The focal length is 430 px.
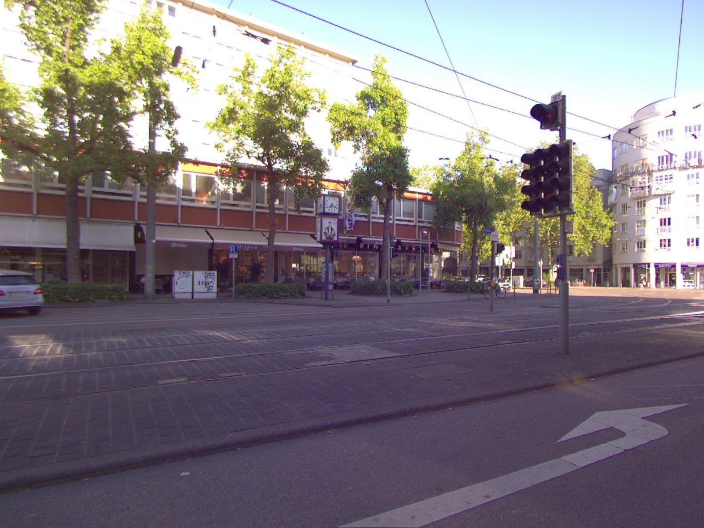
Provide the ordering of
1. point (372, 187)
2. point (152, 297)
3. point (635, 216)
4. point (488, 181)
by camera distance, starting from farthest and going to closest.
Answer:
point (635, 216) > point (488, 181) > point (372, 187) > point (152, 297)

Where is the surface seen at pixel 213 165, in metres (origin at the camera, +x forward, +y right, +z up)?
(27.56, -8.57, 5.87)

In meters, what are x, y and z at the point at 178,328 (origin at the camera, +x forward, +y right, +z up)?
(10.40, -4.03, -1.45)

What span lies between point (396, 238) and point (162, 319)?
84.4 ft

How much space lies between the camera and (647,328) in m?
10.1

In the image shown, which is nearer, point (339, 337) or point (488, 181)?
point (339, 337)

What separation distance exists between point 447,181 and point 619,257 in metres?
43.5

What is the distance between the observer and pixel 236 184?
32.2m

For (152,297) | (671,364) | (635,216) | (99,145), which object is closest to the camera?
(671,364)

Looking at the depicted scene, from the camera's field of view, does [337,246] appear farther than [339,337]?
Yes

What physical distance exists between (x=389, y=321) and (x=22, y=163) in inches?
867

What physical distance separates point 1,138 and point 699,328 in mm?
25376

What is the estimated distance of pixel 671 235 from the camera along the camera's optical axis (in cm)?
5590

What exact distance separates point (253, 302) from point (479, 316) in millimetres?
11698

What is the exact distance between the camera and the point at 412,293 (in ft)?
89.7

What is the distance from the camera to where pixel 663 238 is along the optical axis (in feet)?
186

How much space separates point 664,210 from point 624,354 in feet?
207

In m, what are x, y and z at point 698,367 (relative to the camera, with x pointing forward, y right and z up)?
(6.38, 5.37, -1.54)

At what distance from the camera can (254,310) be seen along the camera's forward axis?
1700cm

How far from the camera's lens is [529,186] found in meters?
7.36

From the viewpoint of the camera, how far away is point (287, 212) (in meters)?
30.1

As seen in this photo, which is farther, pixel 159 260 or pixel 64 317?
pixel 159 260

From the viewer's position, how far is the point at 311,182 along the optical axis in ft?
84.6
